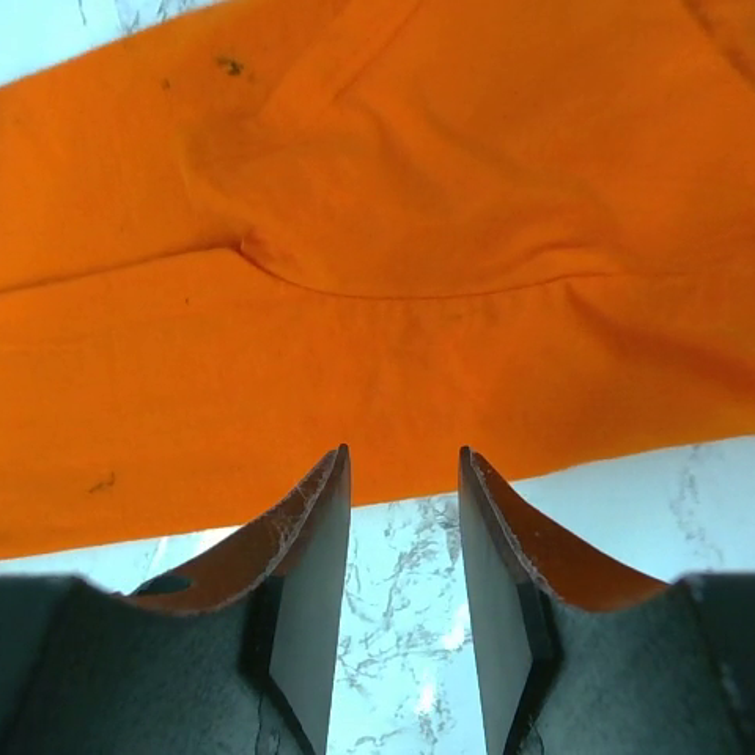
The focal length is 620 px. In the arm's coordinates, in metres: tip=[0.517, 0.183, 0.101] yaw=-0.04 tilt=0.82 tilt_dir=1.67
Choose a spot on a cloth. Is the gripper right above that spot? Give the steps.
Cloth: at (541, 235)
Where the gripper would land: (439, 421)
Gap right in the image ≈ 0.038 m
Gap up in the image ≈ 0.068 m
Image right, in the arm's axes = (cos(yaw), sin(yaw)) = (cos(-0.04), sin(-0.04)) = (0.999, -0.040)
Image up, in the arm's axes = (-sin(yaw), cos(yaw)) = (0.040, 0.999)
Move = gap right × image right + gap up × image up = 0.038 × (0.999, -0.040) + 0.068 × (0.040, 0.999) = (0.041, 0.066) m
Target = tip + move = (0.517, 0.183) + (0.041, 0.066) = (0.558, 0.249) m
Distance to move = √(0.041² + 0.066²) = 0.078 m
Lined up (within 0.02 m)? 0.078 ≥ 0.02, so no
